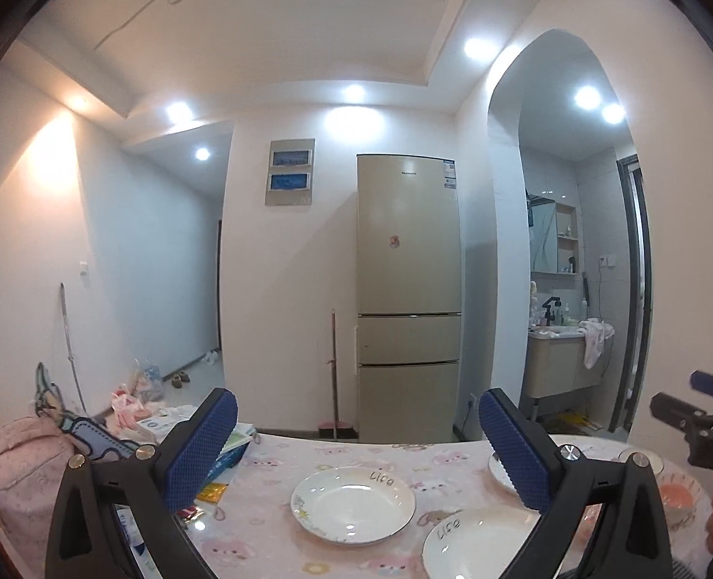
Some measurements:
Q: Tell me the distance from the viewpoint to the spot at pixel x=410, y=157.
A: I'd say 1.372 m.
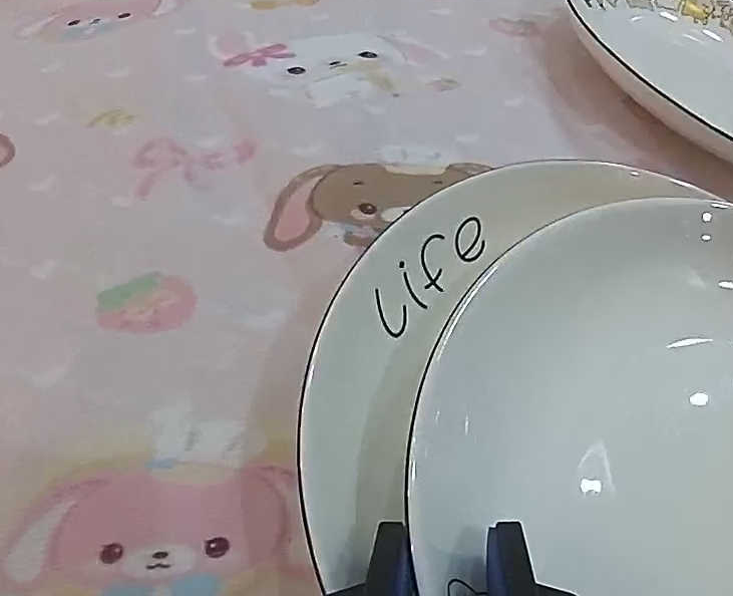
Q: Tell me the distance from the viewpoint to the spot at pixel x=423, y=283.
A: I'd say 0.167 m.
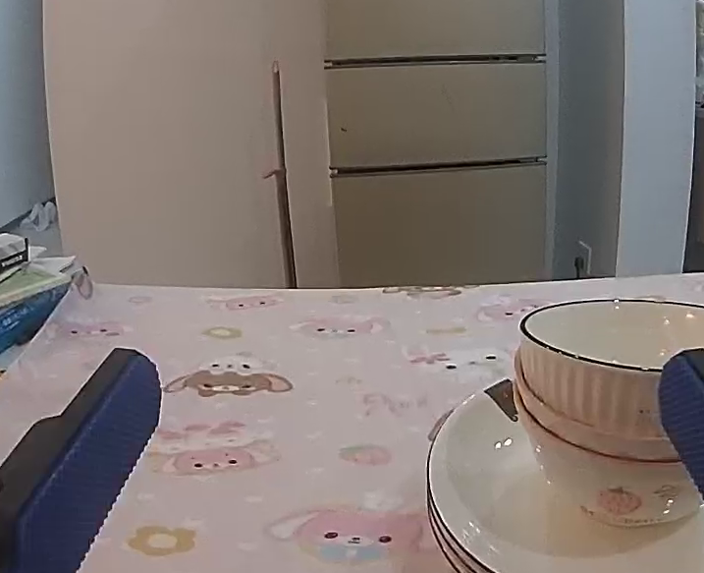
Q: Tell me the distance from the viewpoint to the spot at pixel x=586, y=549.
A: I'd say 0.236 m.
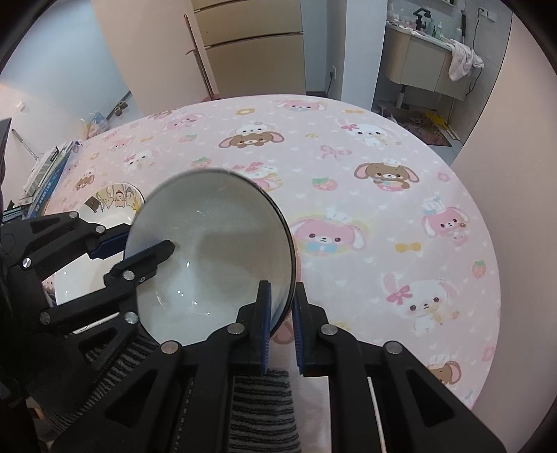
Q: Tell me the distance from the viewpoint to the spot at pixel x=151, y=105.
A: I'd say 1.399 m.
